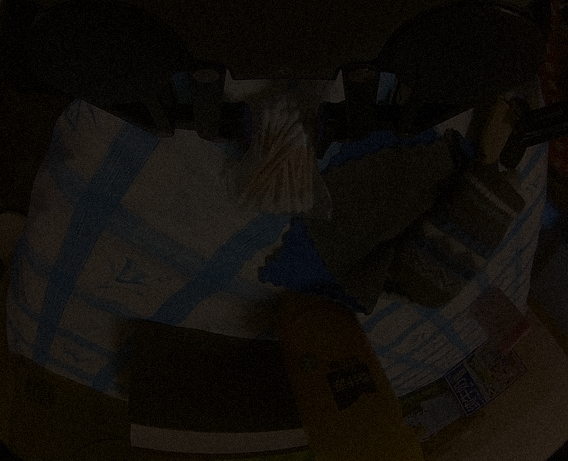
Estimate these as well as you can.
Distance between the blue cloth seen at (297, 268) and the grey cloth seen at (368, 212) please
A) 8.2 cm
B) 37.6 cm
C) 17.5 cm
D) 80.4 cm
A
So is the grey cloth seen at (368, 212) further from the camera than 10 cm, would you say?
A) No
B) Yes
B
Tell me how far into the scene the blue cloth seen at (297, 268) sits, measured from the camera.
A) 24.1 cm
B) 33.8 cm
A
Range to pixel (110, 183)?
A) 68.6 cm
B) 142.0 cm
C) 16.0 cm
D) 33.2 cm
C
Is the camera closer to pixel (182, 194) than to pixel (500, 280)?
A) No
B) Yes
B
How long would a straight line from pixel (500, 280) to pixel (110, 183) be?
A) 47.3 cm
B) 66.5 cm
B
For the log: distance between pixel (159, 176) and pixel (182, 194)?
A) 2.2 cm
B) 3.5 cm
A
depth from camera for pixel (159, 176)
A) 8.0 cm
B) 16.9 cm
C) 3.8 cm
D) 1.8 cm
B
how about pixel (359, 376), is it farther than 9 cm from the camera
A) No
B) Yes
B
